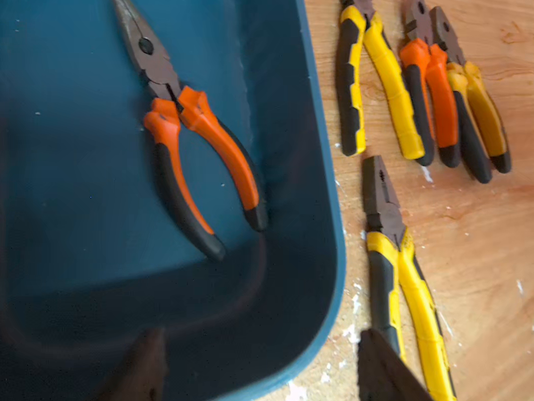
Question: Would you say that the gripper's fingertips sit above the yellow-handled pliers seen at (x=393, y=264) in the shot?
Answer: No.

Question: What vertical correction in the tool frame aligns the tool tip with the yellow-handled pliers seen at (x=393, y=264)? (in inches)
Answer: Down 3.3 inches.

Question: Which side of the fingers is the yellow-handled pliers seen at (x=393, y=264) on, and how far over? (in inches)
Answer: Right 3.9 inches.

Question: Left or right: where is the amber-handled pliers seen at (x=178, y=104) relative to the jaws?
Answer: Left.

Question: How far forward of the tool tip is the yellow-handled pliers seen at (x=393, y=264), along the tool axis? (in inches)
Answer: 4.6 inches.

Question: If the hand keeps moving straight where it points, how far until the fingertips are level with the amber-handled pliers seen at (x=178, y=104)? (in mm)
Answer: 127 millimetres.

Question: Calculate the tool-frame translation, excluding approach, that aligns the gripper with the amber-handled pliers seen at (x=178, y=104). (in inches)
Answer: Left 1.7 inches, up 0.9 inches.

